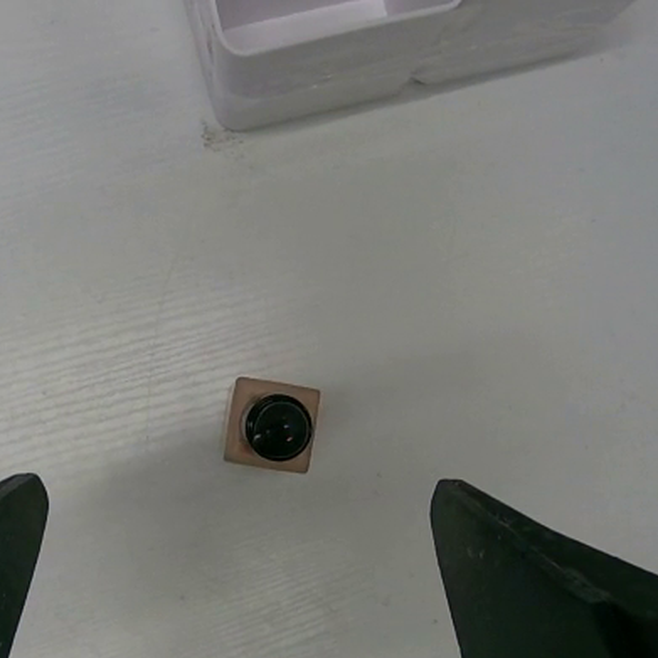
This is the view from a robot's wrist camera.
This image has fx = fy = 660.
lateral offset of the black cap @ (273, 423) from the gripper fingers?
right: 9 millimetres
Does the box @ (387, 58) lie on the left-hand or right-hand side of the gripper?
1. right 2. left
1
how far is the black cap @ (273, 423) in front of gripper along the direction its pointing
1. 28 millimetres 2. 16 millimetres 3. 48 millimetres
3
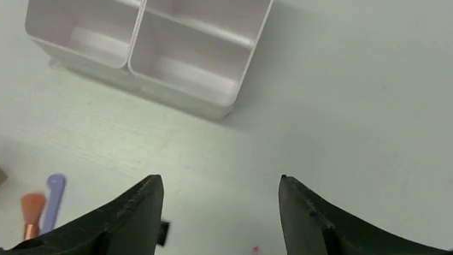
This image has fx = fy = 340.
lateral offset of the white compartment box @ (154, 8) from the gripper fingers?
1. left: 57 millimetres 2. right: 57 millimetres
1
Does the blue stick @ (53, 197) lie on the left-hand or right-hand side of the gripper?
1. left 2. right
1
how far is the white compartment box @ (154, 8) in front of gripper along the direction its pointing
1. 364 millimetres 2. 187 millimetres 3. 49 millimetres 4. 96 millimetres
2
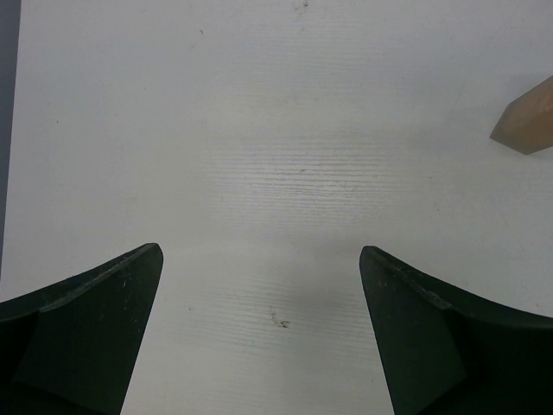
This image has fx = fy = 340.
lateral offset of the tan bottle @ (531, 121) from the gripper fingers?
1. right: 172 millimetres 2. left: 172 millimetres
1
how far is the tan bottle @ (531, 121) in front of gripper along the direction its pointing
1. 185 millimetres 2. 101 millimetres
2
